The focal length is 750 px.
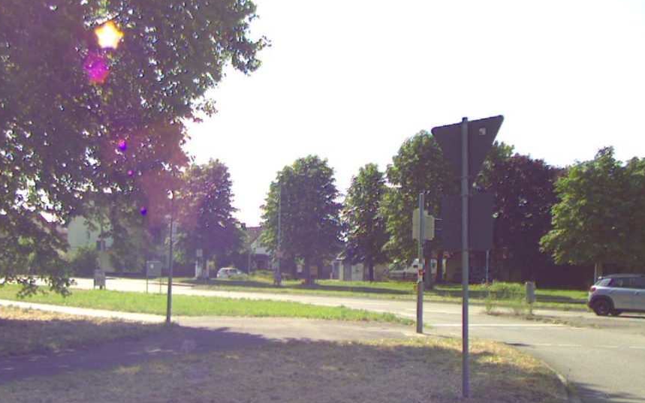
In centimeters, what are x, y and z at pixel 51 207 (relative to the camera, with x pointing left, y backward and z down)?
(735, -1946, 10)

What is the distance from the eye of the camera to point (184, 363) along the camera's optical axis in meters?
11.2

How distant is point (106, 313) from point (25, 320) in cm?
445

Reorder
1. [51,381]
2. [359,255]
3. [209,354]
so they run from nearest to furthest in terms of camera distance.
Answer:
[51,381]
[209,354]
[359,255]

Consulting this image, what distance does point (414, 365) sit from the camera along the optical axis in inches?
454

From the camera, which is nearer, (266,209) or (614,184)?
(614,184)

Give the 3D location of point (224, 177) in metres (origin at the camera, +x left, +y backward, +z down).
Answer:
(9.12, -69.74, -2.25)

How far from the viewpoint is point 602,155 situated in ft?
183

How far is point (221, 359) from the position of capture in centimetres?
1153

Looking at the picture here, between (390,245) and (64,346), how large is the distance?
47480mm

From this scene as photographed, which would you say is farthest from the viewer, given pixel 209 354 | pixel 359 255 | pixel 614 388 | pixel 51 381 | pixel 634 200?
pixel 359 255

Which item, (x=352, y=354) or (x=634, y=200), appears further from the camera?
(x=634, y=200)

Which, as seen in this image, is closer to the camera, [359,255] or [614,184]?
[614,184]

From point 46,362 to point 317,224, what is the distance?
52373 millimetres

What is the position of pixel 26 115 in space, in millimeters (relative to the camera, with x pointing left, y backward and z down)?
(6230, -15142, -1817)

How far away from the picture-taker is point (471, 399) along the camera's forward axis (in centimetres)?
820

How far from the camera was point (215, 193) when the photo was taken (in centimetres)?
6987

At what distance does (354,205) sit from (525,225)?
15.3 metres

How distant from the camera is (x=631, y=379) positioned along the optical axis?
11.9 metres

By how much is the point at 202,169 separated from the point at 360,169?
1636 cm

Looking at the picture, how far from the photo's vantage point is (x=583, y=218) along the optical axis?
5454cm

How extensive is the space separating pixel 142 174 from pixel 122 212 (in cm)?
288

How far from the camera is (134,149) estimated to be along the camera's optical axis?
1896cm
